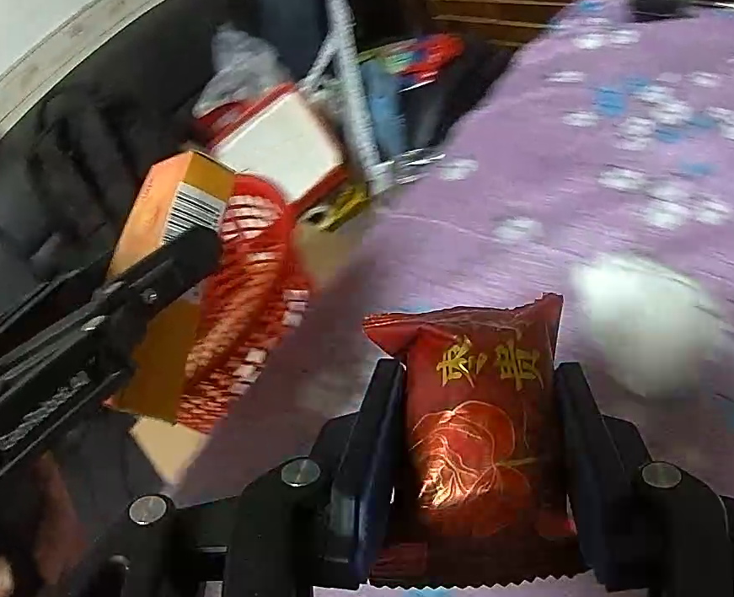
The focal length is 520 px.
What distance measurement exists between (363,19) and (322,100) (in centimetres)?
28.1

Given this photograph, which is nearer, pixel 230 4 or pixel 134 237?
pixel 134 237

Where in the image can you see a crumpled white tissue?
[645,325]

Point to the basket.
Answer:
[249, 282]

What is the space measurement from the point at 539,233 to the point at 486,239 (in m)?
0.033

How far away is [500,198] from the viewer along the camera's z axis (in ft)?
1.069

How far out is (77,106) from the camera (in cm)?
77.4

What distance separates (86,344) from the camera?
0.133 metres

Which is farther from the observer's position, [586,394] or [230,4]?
[230,4]

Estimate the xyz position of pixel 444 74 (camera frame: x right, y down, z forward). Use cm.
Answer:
(14.1, -43.7, 93.8)

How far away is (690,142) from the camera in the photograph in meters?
0.286

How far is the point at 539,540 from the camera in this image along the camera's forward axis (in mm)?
87

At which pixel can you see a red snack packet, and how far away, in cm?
(480, 417), 9.7 cm

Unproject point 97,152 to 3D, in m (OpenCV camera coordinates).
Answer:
(-0.478, -0.231, 0.783)

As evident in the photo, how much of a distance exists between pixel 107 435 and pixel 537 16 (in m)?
1.155

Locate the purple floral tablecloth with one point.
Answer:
(695, 131)

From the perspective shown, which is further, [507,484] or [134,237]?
[134,237]

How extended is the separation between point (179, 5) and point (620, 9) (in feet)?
3.628

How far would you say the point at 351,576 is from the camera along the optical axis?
0.071 m

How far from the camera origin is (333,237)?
587 mm

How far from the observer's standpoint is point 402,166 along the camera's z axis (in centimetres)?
87.3
